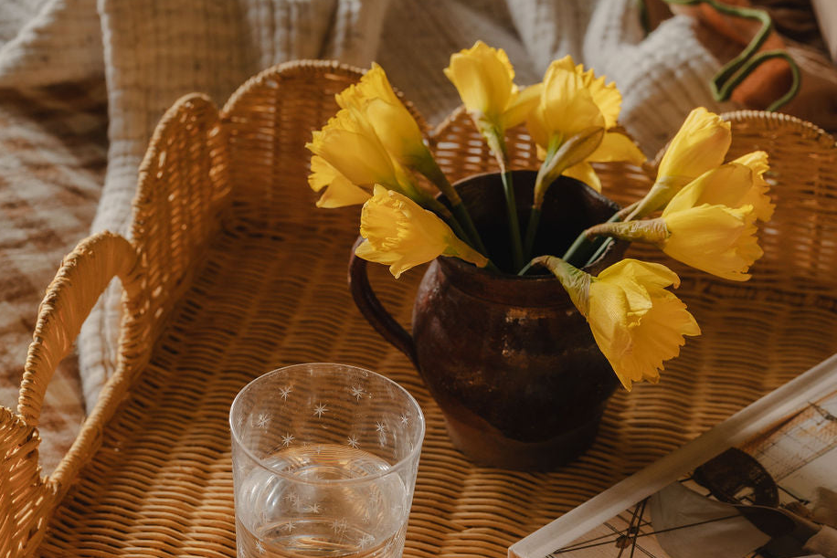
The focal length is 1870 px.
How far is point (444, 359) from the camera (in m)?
0.863
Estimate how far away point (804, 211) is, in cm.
99.3
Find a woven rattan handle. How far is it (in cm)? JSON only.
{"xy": [76, 311], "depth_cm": 88.5}
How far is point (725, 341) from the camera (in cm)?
98.1
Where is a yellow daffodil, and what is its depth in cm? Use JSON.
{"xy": [708, 220], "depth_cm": 77.4}
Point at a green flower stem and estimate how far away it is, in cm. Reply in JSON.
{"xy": [507, 194], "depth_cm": 83.9}
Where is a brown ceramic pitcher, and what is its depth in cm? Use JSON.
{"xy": [507, 334], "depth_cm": 83.8}
